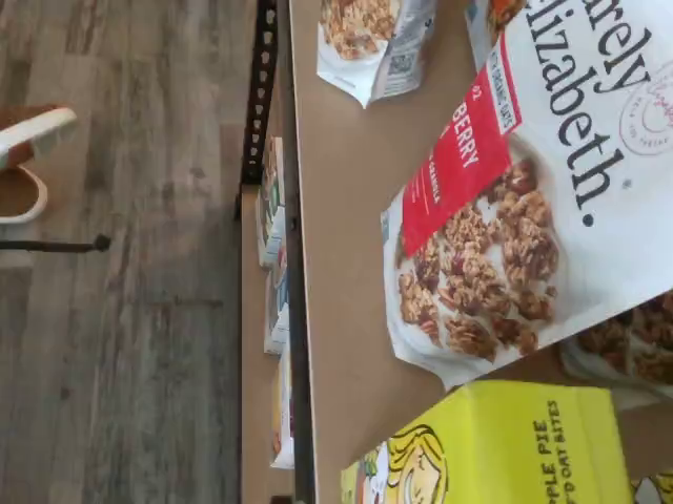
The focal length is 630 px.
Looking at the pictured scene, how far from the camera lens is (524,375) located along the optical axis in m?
0.363

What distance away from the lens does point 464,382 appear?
0.337 metres

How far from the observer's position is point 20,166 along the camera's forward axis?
43.95 inches

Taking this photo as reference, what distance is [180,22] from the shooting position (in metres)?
1.457

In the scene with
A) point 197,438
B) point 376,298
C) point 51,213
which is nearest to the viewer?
point 376,298

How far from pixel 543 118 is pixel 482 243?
5.8cm

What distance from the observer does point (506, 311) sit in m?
0.277

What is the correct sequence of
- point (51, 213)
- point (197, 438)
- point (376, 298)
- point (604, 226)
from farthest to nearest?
1. point (51, 213)
2. point (197, 438)
3. point (376, 298)
4. point (604, 226)

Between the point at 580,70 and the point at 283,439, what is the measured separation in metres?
0.671

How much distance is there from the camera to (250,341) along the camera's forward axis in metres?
1.032

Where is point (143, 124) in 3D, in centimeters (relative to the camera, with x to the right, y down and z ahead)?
(-41.0, -28.3, 129.4)

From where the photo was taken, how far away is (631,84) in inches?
9.03

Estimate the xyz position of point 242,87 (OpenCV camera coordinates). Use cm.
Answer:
(-22.7, -38.7, 139.7)

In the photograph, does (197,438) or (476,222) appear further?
(197,438)

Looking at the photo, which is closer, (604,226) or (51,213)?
(604,226)

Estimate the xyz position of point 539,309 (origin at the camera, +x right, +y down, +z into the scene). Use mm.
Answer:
(80, 19, 263)

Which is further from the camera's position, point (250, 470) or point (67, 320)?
point (67, 320)

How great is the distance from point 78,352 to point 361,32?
2.743ft

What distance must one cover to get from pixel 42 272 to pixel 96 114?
364 mm

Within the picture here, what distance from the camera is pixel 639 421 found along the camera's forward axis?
36.9 cm

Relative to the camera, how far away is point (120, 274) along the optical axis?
1.123 meters

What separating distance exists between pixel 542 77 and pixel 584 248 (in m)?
0.078

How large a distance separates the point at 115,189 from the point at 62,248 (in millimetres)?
153
